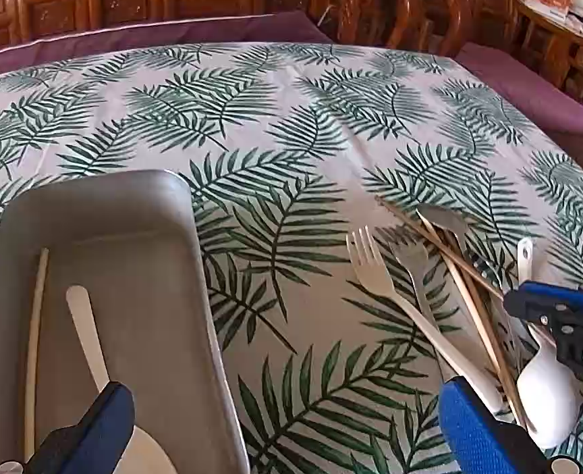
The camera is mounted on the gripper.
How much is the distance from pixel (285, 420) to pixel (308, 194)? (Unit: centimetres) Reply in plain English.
In the real scene, pixel (285, 420) and pixel (308, 194) are separated by 18.6cm, point to point.
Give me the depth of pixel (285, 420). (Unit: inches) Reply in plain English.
In this image, the depth of pixel (285, 420) is roughly 7.8in.
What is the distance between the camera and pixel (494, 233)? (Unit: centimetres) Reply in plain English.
The camera is separated from pixel (494, 233) by 33.4cm.
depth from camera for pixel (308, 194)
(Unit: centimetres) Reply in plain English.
Pixel (308, 194) appears at a camera distance of 33.3cm.
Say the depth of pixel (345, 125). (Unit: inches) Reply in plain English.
In this image, the depth of pixel (345, 125) is roughly 16.8in.
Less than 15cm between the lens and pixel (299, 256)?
No.
